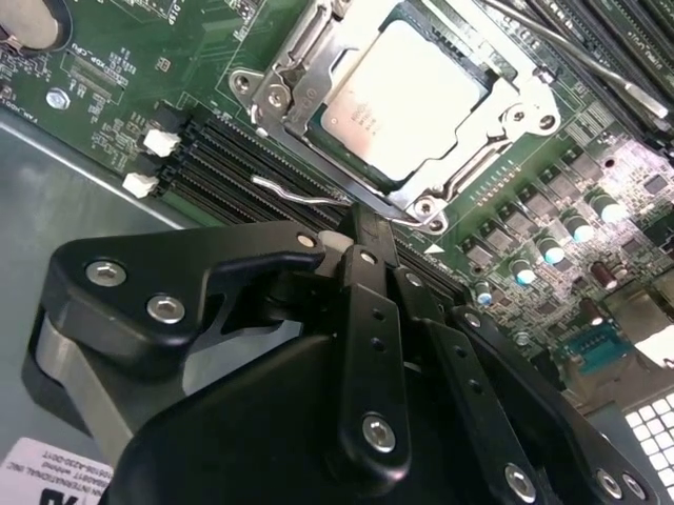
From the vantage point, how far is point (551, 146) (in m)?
0.156

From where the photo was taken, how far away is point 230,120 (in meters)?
0.156

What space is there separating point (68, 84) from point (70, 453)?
12.6 centimetres

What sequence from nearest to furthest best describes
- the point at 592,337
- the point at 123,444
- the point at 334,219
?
the point at 123,444 → the point at 334,219 → the point at 592,337

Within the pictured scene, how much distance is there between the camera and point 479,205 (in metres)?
0.172

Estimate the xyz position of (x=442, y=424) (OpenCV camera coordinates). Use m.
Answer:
(0.020, 0.033, 0.078)

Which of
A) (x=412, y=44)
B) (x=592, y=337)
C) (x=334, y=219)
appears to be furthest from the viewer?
(x=592, y=337)

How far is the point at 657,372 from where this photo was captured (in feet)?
0.606

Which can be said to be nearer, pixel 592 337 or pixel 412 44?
pixel 412 44

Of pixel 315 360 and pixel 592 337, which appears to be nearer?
pixel 315 360

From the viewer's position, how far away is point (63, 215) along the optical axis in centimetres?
17.4

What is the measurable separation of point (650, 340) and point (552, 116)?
10.3 centimetres

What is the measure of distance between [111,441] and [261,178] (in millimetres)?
119

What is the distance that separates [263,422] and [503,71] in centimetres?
13.5

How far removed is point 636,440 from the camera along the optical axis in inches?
7.06

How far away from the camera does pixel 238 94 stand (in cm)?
14.9

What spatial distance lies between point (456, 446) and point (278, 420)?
0.032 meters

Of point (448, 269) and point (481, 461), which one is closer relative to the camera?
point (481, 461)

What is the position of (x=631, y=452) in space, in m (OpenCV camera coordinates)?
(0.128, 0.088, 0.178)

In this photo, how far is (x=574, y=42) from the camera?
135 mm

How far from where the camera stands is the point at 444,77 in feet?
0.448

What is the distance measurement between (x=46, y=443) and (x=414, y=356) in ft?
0.299

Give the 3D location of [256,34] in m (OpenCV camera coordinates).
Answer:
(-0.026, -0.073, 0.139)
